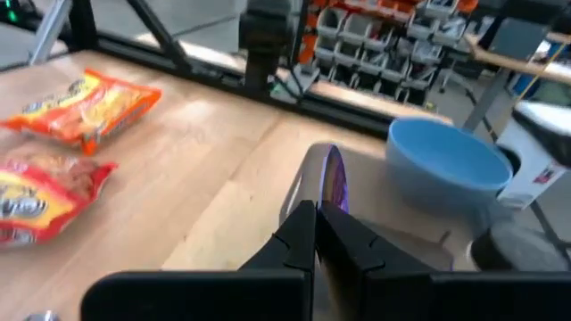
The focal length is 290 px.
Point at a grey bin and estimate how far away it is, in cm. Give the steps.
Position in the image: (332, 16)
Opposite edges: (318, 18), (341, 26)
Span in the image = √((341 − 318)² + (26 − 18)²) = 24 px
Actual span ≈ 17.3 cm
Depth = focal length × actual span / span in the image = 290 × 17.3 / 24 = 209.0 cm
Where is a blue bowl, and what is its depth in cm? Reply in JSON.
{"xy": [426, 144], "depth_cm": 40.8}
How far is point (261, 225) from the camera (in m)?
0.303
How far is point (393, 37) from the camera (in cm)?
187.4
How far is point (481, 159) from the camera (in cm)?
37.0
